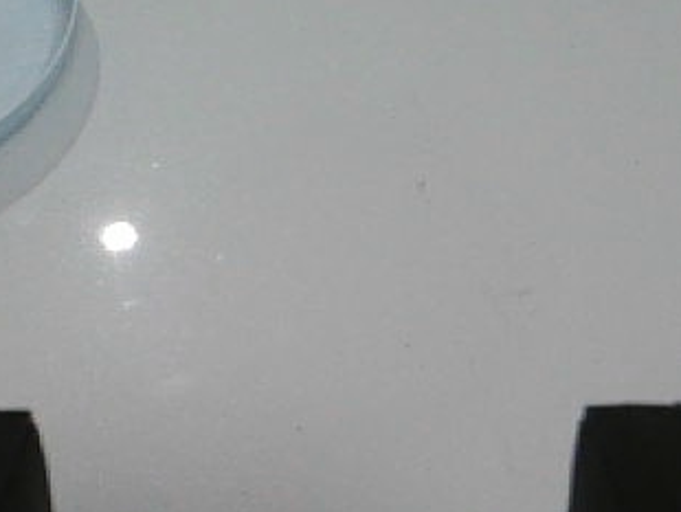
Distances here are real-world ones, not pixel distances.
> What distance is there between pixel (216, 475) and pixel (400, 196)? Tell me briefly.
About 14.0 cm apart.
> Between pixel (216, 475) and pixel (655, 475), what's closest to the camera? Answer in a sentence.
The closer one is pixel (655, 475).
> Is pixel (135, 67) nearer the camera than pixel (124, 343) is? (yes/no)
no
